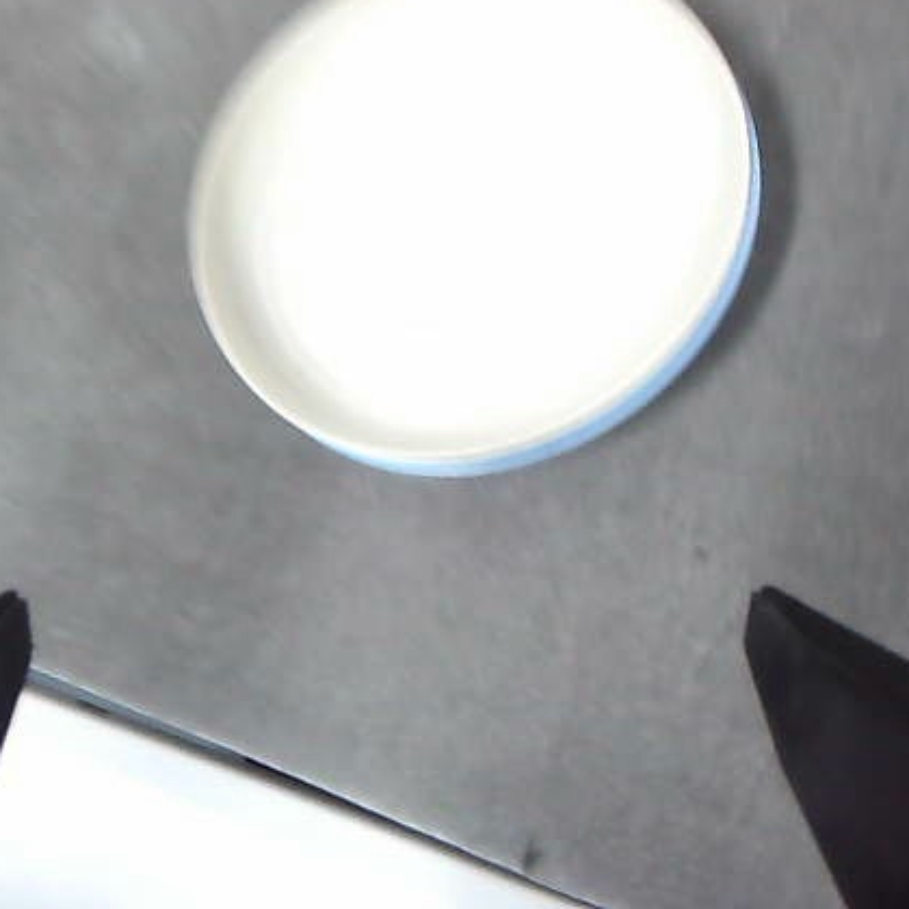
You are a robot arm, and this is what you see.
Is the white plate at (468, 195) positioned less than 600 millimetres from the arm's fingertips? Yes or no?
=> yes
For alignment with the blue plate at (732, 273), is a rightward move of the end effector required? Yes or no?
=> yes
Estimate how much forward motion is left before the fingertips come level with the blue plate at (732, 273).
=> 19.8 centimetres
